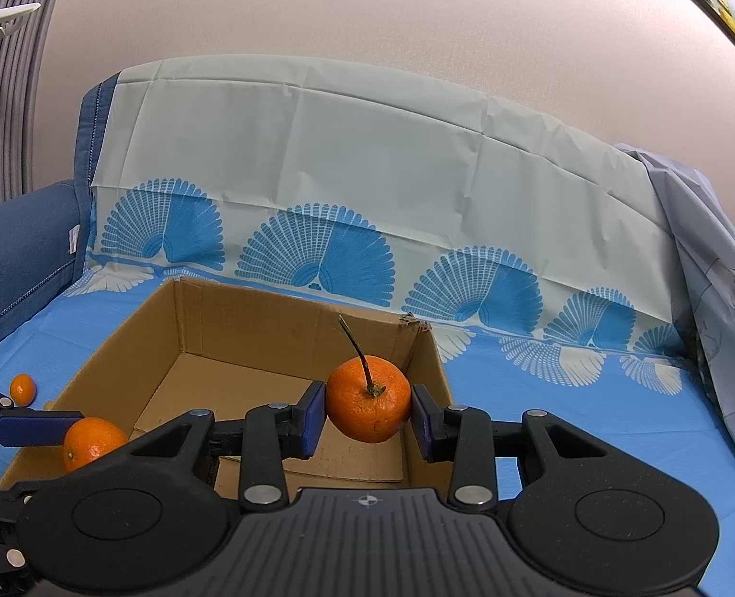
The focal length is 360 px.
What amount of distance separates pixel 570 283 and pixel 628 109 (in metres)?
0.538

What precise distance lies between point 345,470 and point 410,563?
0.958 feet

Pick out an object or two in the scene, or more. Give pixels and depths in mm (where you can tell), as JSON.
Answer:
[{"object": "long stem", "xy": [365, 367], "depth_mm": 137}, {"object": "small kumquat", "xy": [23, 388]}]

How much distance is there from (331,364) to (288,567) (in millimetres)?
366

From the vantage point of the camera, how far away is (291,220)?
1.909ft

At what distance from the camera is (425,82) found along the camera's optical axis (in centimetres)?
54.7

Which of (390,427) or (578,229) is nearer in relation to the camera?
(390,427)

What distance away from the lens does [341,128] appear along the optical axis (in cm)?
55.5

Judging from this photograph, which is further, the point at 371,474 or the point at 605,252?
the point at 605,252

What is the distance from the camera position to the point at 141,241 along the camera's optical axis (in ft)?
1.881

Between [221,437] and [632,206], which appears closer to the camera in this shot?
[221,437]

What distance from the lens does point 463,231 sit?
609 mm

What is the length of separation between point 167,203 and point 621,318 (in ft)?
3.184

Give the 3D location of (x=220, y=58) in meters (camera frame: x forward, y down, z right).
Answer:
(0.513, -0.446, -0.271)

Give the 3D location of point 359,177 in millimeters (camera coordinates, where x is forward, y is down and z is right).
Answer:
(577, -203, -14)

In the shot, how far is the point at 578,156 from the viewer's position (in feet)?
1.910

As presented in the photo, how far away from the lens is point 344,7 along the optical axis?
0.581 meters

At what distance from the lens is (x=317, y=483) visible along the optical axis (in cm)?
28.6
